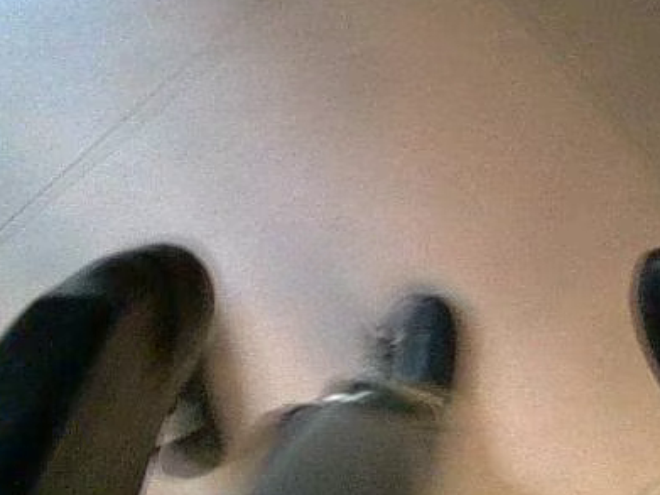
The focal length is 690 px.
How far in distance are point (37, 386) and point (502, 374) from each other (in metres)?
0.586

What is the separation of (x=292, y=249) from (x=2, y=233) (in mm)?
305

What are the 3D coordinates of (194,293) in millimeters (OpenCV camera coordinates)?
(-19, 6, 101)

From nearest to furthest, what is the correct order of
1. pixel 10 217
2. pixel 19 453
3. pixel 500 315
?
pixel 19 453 → pixel 500 315 → pixel 10 217

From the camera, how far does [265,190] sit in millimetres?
649

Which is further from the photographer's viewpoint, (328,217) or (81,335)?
(328,217)

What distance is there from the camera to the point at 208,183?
661 millimetres

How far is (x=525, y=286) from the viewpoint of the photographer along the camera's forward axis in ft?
1.972

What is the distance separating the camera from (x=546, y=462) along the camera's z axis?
0.613 meters

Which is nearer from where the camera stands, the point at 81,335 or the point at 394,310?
the point at 81,335

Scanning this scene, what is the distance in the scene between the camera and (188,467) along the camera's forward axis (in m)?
0.634

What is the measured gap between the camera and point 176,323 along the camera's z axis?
0.094m

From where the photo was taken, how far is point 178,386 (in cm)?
10.2

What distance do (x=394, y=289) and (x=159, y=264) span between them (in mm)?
545

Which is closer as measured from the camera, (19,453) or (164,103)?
(19,453)

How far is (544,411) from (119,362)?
0.590 meters

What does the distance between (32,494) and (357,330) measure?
58.5cm

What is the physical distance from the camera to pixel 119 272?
0.271 feet

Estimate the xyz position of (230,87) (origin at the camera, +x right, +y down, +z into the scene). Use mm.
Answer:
(-94, -153, 650)

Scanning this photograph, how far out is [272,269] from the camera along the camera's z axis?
0.653 meters

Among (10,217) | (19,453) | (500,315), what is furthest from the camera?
(10,217)

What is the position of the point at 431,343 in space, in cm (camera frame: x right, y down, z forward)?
(8.6, 8.0, 58.1)
